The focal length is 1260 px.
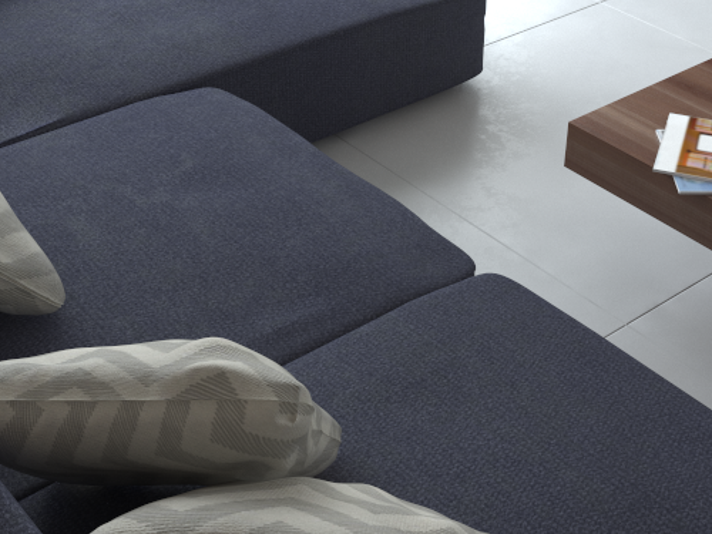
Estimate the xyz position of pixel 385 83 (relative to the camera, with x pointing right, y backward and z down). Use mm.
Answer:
(69, -2959, -435)

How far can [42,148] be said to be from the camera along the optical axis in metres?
2.36

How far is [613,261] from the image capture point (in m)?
2.59

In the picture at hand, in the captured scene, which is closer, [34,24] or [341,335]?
[341,335]

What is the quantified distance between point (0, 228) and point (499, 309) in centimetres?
76

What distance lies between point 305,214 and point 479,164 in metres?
0.83

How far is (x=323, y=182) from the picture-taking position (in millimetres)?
2273

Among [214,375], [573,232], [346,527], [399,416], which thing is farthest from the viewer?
[573,232]

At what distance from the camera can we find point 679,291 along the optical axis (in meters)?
2.50

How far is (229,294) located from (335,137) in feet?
3.53

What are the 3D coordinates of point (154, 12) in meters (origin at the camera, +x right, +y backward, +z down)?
(-0.45, -2.79, -0.57)

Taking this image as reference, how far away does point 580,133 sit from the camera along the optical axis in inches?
92.9

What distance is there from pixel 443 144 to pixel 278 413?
1722 mm

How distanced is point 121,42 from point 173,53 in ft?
0.37

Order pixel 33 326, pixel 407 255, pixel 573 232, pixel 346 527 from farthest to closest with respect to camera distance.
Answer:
pixel 573 232 → pixel 407 255 → pixel 33 326 → pixel 346 527

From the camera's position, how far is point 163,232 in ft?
6.92

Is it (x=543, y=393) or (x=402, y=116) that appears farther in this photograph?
(x=402, y=116)

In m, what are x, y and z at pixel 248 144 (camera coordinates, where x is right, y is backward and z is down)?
(-0.20, -2.38, -0.23)

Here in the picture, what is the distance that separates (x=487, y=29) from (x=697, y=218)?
1420mm

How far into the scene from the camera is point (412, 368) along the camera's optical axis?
1852 millimetres

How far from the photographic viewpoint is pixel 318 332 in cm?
193

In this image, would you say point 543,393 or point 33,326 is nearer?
point 543,393

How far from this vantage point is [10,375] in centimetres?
138
